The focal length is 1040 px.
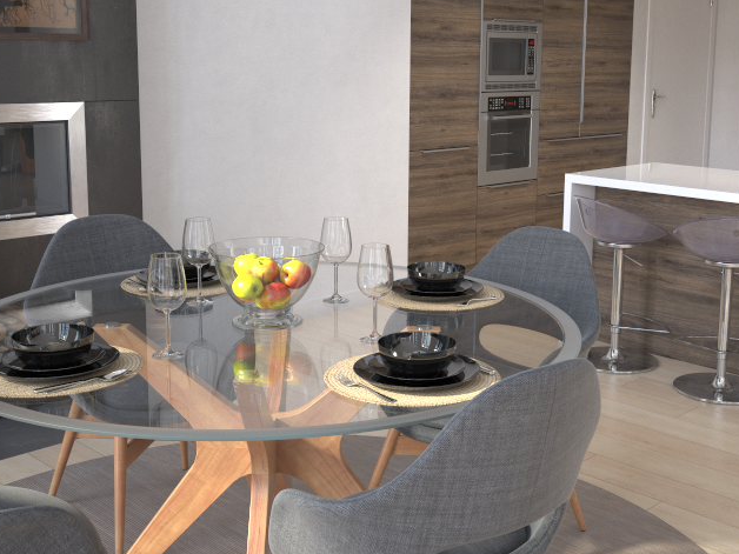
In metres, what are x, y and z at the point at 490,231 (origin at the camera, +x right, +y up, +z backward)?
(0.76, 0.29, -6.50)

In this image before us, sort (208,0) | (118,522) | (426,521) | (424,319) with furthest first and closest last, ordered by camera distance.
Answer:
(208,0)
(118,522)
(424,319)
(426,521)

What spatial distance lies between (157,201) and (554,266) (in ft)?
7.56

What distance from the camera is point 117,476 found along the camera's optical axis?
9.79 ft

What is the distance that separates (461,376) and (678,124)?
6.29m

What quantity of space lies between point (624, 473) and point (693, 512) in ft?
1.12

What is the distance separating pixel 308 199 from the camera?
5.44 m

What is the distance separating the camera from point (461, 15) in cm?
601

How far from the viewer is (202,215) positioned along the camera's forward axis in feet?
16.4

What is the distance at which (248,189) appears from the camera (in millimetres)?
5167

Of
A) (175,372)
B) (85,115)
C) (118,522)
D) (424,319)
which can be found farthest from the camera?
(85,115)

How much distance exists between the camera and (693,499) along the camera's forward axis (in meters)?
3.38

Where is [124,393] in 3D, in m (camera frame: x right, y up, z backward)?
(-0.47, -0.22, -2.04)

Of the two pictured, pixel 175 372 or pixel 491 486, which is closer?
pixel 491 486

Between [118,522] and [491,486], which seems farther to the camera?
[118,522]

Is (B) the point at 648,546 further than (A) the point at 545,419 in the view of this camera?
Yes

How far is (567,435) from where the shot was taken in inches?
75.0

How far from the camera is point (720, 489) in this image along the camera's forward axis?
345 cm

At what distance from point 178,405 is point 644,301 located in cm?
341

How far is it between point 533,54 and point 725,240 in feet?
8.93

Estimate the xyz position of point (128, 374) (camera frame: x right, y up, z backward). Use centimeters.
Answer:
(-48, -20, -215)

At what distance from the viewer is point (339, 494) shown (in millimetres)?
2619

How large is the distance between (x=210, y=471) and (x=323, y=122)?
3.09m
